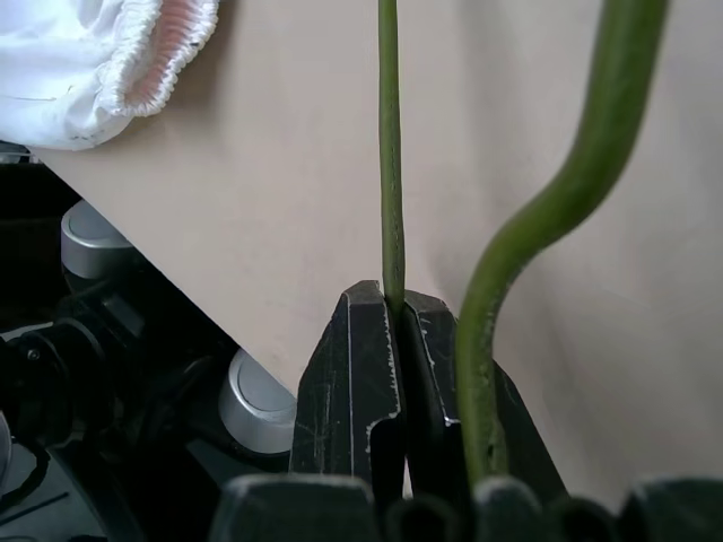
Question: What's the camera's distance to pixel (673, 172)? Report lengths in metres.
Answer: I'd say 0.107 m.

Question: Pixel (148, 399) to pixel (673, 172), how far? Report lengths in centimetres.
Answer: Just about 33.8 cm.

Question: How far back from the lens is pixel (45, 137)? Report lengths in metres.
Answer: 0.203 m, roughly.

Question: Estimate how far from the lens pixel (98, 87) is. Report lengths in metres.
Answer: The camera is 0.190 m from pixel (98, 87).

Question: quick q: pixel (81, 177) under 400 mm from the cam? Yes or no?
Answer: yes

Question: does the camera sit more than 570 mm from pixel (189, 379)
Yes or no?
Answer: no

